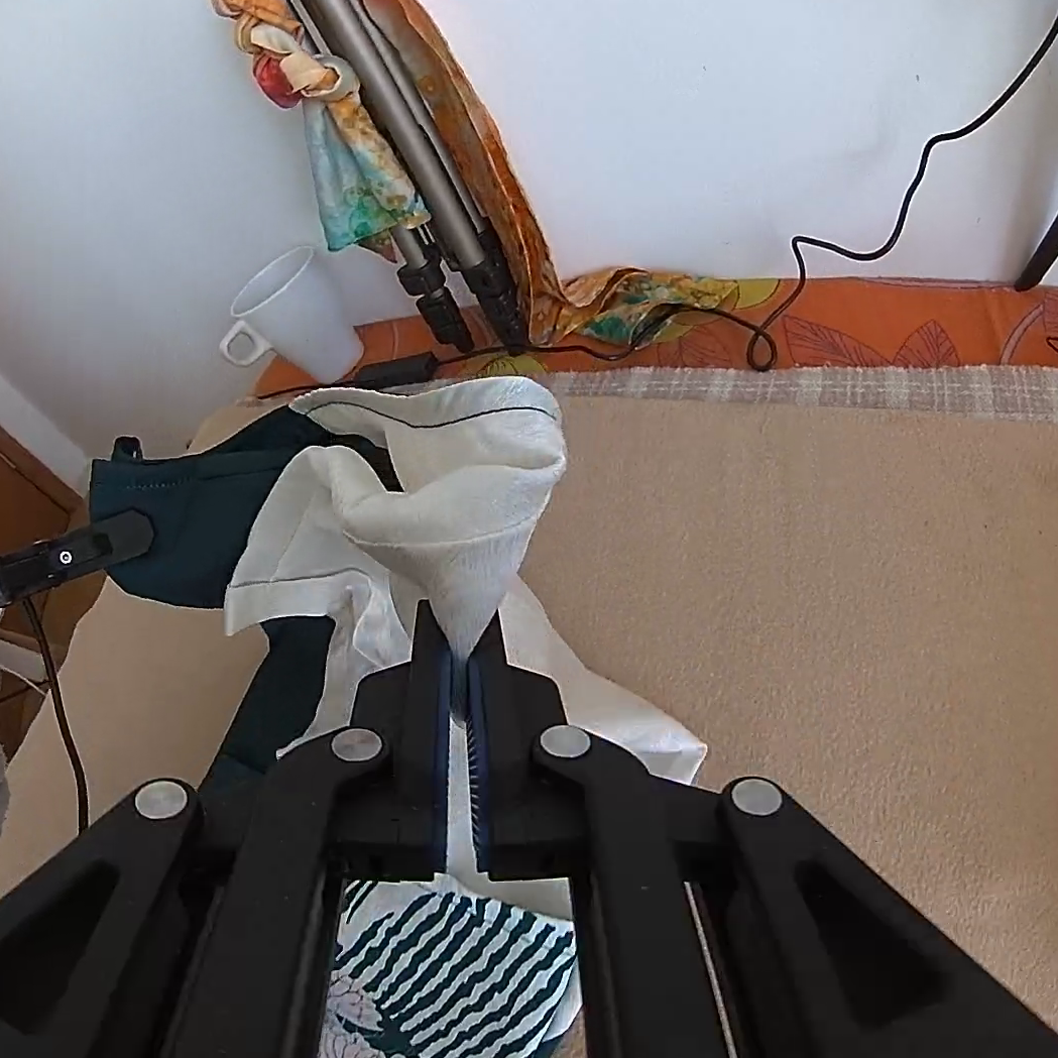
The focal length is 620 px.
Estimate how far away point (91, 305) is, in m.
0.763
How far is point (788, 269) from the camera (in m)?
0.326
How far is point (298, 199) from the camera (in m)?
0.454
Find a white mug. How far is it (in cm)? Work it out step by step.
Position in the image: (290, 310)
Opposite edges: (234, 362), (341, 298)
Size in pixels = √((341 - 234)² + (362 - 298)²) = 125 px
Real size ≈ 10.0 cm
Distance = focal length · real size / size in pixels = 620 · 10.0 / 125 = 49.6 cm
